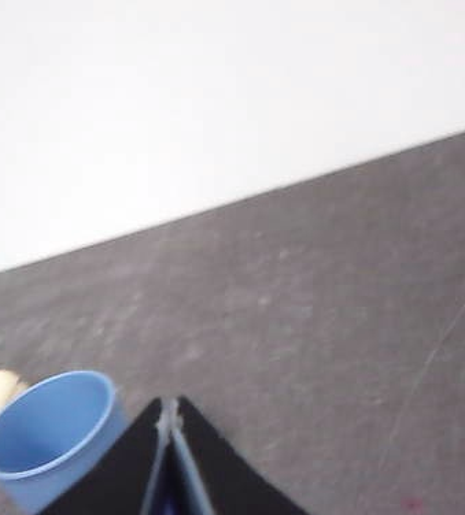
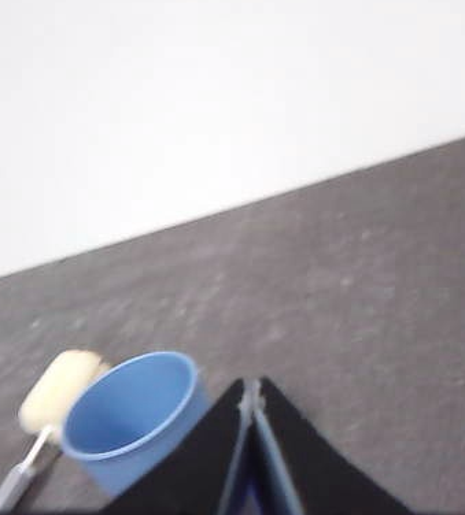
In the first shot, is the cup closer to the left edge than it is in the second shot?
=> yes
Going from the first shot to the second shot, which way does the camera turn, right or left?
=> left
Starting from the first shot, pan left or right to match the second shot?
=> left
